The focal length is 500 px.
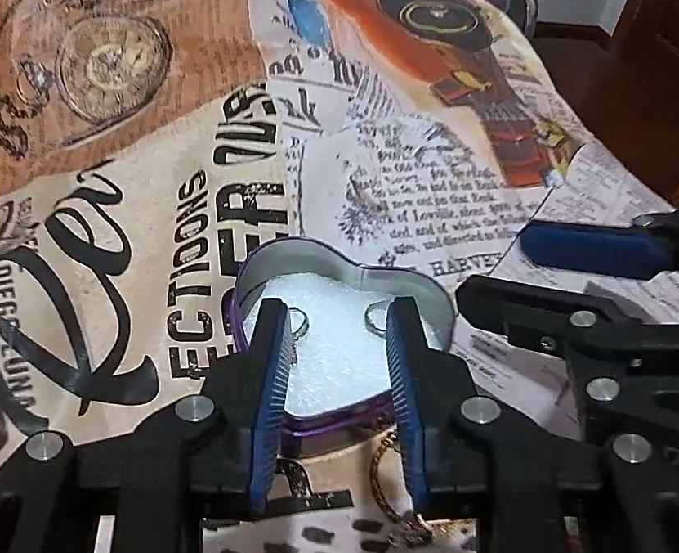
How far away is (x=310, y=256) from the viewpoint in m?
0.25

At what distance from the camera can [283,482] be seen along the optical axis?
190mm

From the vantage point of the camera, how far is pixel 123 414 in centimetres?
21.3

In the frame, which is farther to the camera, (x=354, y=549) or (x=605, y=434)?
(x=354, y=549)

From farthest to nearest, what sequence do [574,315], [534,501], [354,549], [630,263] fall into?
1. [354,549]
2. [630,263]
3. [574,315]
4. [534,501]

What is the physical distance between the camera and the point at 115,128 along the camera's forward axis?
0.43 metres

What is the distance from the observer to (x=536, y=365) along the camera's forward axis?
0.790ft

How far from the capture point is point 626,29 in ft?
5.61

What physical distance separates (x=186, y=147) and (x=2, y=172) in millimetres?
235

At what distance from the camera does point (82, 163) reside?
15.95 inches

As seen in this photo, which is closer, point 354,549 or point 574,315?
point 574,315

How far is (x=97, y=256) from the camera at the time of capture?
26.5 cm

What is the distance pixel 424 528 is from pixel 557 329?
0.11 m

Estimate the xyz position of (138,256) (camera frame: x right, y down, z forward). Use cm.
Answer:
(-11.6, -0.9, 27.6)

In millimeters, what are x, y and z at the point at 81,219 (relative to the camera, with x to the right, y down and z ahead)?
(-156, -29, 274)

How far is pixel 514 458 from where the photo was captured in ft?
0.23

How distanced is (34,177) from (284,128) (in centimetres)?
24.9

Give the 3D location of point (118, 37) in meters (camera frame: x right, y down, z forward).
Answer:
(-0.239, -0.245, 0.454)

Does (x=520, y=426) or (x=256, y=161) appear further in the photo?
(x=256, y=161)

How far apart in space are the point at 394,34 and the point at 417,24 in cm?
4.5

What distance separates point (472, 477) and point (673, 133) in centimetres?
209.5

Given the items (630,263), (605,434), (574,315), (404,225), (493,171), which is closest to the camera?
(605,434)

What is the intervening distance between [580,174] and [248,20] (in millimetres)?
354
